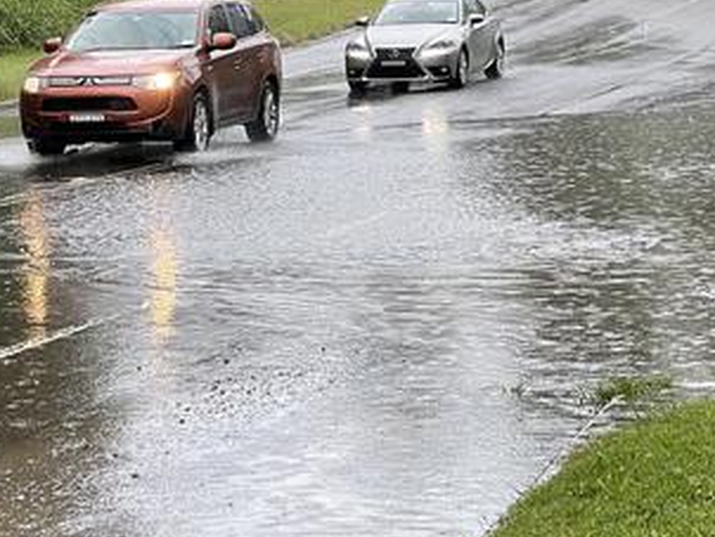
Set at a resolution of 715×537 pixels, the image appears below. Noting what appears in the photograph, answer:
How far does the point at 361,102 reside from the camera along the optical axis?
96.3ft

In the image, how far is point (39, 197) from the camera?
18550 millimetres

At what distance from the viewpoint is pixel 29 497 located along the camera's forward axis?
816cm

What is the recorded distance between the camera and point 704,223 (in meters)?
16.1

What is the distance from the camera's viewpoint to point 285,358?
11.0 metres

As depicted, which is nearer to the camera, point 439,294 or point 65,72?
point 439,294

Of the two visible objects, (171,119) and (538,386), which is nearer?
(538,386)

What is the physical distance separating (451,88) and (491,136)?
8.11 metres

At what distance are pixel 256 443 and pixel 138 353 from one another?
7.35 ft

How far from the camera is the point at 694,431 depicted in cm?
836

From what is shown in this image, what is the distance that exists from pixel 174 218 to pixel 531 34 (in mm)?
25983

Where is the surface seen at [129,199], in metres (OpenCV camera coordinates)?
(-2.10, -0.63, 18.16)

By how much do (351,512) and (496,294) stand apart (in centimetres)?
510

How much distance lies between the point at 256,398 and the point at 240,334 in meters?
1.72

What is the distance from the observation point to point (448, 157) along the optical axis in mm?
21352

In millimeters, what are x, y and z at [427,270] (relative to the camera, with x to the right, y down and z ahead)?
(490, 16, 13896)

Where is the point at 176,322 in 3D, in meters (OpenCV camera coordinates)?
(-1.10, 0.33, 12.07)

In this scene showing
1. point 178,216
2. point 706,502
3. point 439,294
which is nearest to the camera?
point 706,502

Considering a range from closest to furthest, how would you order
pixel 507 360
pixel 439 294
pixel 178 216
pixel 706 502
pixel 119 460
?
pixel 706 502
pixel 119 460
pixel 507 360
pixel 439 294
pixel 178 216

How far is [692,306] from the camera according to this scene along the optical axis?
1232 centimetres

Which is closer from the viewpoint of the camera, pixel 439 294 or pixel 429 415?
pixel 429 415

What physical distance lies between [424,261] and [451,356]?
343cm

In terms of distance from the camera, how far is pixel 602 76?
3265cm
